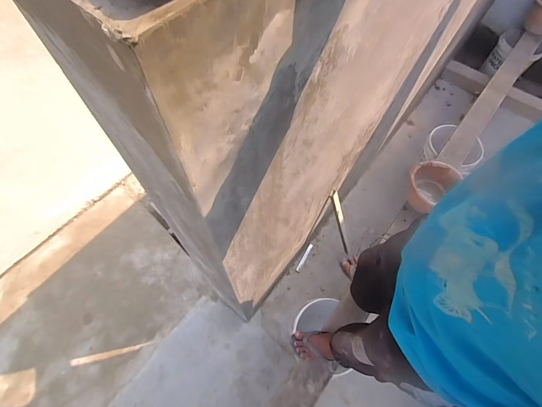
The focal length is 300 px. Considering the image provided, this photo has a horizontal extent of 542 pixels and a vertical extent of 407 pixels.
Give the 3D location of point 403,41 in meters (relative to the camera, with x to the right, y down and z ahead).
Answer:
(0.328, -0.399, 0.747)

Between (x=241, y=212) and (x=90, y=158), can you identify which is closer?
(x=241, y=212)

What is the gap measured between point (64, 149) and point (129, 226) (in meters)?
0.760

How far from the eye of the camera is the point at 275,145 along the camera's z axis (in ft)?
1.546

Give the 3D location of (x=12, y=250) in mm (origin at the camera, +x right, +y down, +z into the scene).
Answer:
(-1531, 277, 1789)

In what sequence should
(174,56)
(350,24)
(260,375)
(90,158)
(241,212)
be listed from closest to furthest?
(174,56) < (350,24) < (241,212) < (260,375) < (90,158)

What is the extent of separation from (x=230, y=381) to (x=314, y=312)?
533 mm

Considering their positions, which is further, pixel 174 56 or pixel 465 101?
pixel 465 101

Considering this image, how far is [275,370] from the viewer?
1560 millimetres

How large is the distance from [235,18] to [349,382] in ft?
5.380

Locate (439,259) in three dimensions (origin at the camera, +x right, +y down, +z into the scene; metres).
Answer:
(0.184, 0.061, 0.330)

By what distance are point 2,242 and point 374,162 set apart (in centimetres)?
231.0

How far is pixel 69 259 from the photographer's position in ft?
5.556

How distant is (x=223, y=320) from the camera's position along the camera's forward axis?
60.30 inches

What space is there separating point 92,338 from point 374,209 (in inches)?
65.82

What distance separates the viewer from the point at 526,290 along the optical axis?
210 mm

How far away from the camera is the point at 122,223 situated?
5.879 feet

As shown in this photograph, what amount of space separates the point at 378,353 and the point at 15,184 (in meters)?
2.324

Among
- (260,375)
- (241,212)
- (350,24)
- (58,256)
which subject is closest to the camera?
(350,24)

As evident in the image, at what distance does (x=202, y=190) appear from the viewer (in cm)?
36.2

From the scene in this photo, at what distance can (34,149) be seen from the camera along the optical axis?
206.9 cm

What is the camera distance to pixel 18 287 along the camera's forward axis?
1.611 meters

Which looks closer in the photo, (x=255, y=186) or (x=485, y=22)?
(x=255, y=186)
